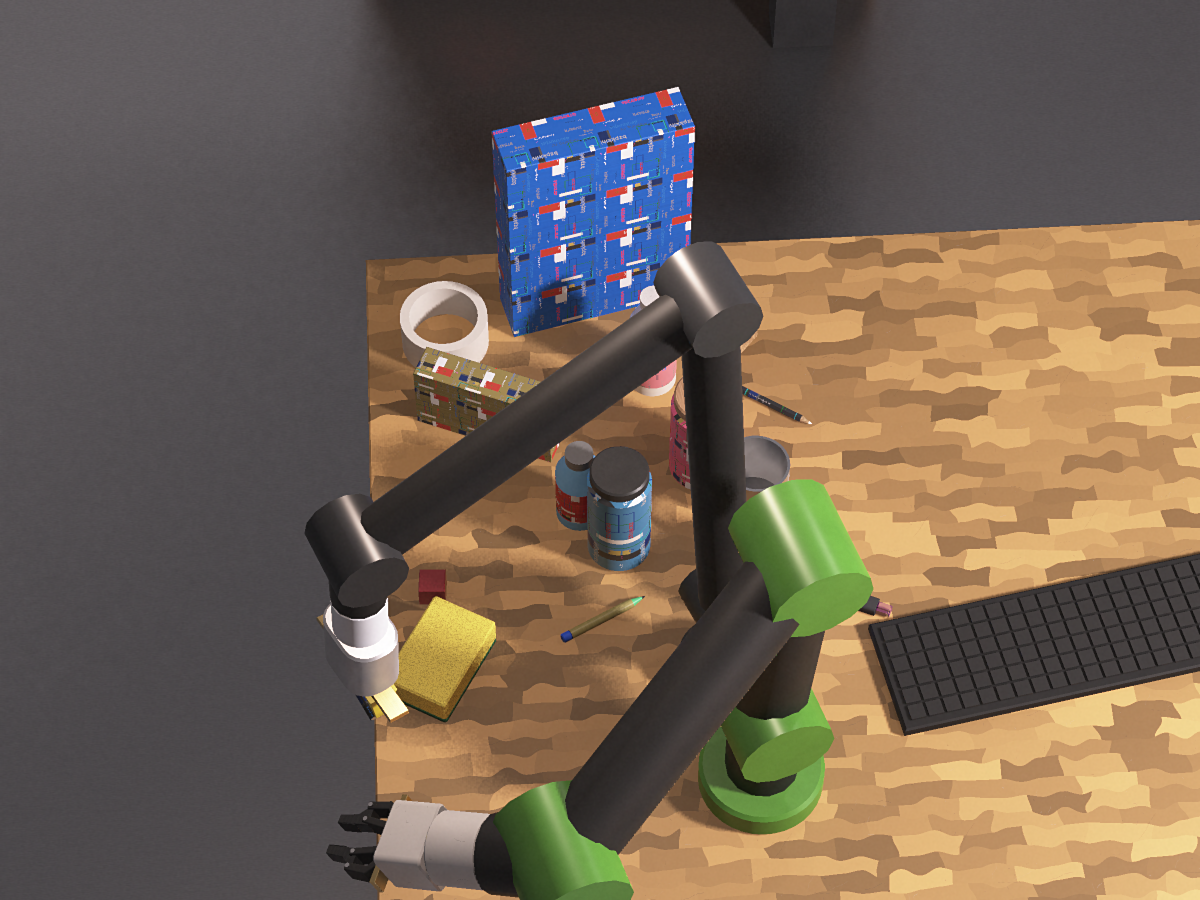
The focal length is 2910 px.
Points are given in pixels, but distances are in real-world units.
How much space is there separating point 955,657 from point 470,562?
522mm

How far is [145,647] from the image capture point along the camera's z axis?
3.950 meters

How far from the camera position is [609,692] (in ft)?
9.877

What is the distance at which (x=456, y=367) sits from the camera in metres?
3.126

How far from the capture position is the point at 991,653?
9.906ft

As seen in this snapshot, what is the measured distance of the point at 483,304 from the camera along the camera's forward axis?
3.227 metres

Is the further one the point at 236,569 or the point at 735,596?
the point at 236,569

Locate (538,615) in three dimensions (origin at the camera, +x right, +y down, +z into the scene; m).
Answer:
(-0.065, 0.174, 3.062)

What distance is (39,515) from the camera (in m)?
4.068

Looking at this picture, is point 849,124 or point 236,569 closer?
point 236,569

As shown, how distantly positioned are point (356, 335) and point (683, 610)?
129.9 cm

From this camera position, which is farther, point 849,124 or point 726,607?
point 849,124

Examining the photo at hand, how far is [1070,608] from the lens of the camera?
3046 mm

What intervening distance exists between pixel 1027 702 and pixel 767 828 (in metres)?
0.308

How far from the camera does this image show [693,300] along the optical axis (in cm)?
243.1

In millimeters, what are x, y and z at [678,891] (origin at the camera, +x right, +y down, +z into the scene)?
(78, 438, 2886)

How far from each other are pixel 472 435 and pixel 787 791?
24.56 inches

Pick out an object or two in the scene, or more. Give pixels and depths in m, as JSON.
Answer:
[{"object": "block", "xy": [431, 585], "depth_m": 3.050}]
